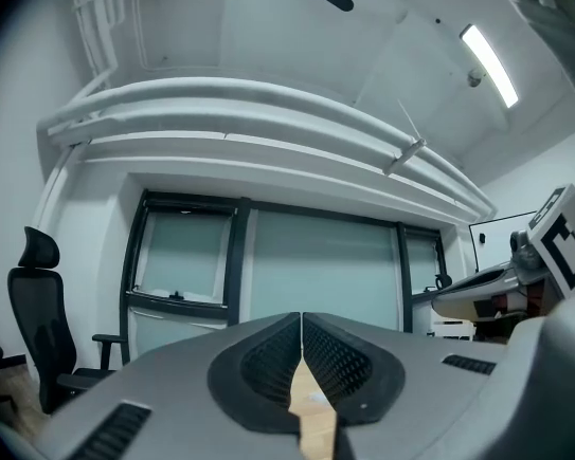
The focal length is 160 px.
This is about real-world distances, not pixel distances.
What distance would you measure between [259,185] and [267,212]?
0.322m

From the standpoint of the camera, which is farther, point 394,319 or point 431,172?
point 394,319

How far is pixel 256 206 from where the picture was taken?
1362 mm

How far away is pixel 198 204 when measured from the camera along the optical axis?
1246 millimetres

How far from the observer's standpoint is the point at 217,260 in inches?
48.09

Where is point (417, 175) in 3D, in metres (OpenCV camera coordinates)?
(1.122, -0.493, 1.090)

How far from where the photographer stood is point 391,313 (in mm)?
1311

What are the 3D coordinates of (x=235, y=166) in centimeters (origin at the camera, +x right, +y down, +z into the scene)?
(-38.0, -45.9, 110.2)

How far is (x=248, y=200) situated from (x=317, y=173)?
1.988 ft

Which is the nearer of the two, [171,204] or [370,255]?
[171,204]

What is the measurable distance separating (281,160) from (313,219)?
0.611m

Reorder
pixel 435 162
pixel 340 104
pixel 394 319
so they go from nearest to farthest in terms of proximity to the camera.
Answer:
pixel 340 104
pixel 435 162
pixel 394 319

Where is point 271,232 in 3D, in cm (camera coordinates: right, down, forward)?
(-13.7, 1.8, 136.6)

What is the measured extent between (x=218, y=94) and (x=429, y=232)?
2592 millimetres

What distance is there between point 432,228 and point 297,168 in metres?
2.048

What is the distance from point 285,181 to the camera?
1139 mm

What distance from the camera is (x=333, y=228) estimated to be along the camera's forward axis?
147.6 cm

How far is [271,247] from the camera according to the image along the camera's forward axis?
4.356ft

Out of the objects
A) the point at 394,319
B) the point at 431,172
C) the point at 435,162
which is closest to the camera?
the point at 435,162

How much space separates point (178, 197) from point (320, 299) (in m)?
1.495

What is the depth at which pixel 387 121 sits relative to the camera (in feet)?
5.768

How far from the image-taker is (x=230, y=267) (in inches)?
44.62

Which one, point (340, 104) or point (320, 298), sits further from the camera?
point (320, 298)
